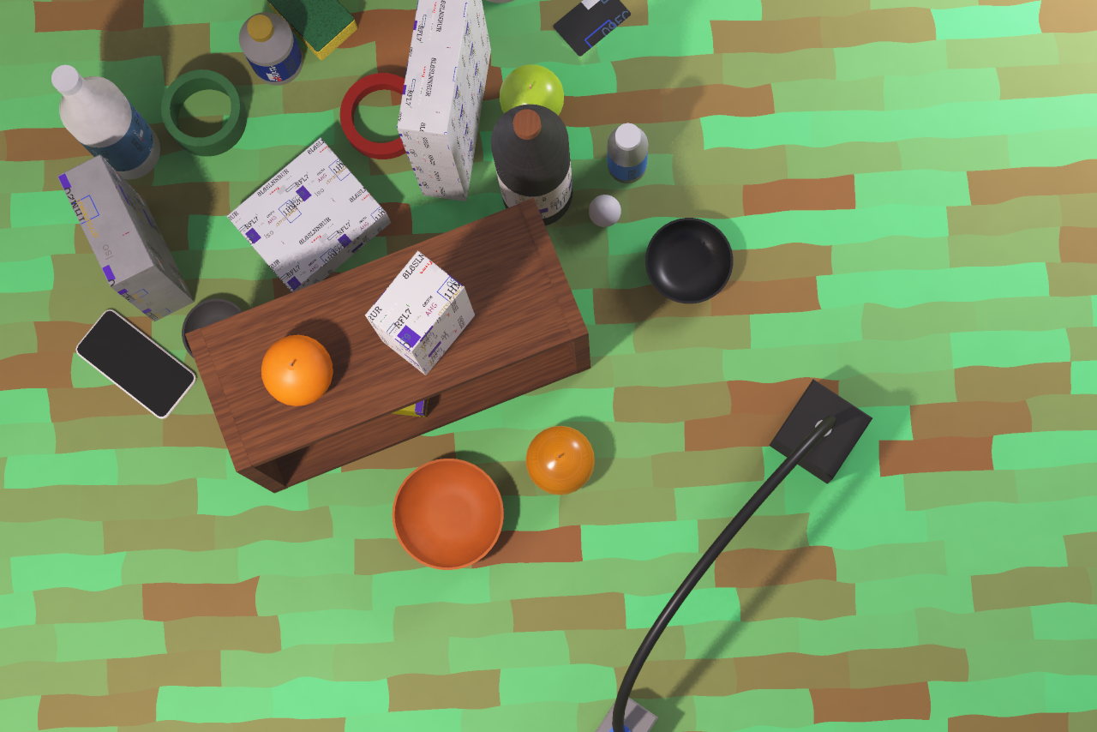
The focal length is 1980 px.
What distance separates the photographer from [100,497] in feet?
7.934

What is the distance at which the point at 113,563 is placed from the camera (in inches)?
94.69

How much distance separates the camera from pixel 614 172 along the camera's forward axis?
243.2 centimetres

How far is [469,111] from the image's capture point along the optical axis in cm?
234.7

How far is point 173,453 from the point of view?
2.424 metres

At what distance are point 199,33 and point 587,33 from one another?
491 millimetres

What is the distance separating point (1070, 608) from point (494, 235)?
2.700ft

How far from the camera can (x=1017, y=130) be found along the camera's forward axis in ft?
8.052

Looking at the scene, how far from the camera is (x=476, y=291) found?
2189mm

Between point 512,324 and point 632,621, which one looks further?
point 632,621

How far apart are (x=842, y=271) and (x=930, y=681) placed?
0.506 m

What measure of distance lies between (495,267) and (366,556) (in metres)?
0.427

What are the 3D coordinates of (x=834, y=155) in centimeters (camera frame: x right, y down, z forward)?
(35.4, -26.1, 245.7)

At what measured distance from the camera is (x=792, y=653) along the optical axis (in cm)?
236.3

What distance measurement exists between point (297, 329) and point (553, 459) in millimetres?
350

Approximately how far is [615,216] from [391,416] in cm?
36.6

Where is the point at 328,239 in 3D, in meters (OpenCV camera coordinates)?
(-0.266, -0.153, 2.403)

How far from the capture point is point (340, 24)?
2.460 meters

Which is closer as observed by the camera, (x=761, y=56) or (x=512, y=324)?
(x=512, y=324)

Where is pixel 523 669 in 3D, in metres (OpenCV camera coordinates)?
(-0.030, 0.362, 2.370)

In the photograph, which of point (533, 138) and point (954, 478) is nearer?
point (533, 138)
